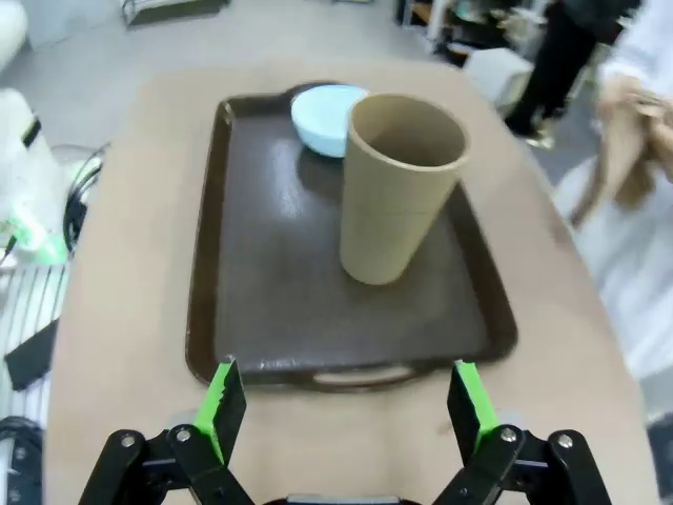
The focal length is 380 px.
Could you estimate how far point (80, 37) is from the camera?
259.1 cm

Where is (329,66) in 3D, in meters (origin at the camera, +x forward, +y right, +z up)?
(0.589, -0.014, 0.336)

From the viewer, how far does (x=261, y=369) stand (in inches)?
11.99

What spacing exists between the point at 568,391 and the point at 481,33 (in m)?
2.614

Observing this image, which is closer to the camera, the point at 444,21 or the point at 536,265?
the point at 536,265

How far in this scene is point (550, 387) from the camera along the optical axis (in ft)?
1.035

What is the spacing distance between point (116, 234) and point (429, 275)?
338 mm

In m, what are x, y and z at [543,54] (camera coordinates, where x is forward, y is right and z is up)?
(1.640, 1.120, 1.146)

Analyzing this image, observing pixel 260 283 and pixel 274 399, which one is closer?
pixel 274 399

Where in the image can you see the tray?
[273, 273]

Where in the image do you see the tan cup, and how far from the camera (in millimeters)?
(400, 188), 236 millimeters

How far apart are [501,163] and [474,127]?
80mm

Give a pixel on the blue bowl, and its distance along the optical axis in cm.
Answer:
(327, 117), 43.7 cm

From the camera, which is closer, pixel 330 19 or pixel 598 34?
pixel 598 34

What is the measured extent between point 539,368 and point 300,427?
0.763ft

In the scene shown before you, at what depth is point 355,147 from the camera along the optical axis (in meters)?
0.231

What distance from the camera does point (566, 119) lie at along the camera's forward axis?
2.251m

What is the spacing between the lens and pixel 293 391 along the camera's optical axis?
0.300 metres

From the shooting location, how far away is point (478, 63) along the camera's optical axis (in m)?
1.978

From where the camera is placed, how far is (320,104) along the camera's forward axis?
44.5 cm
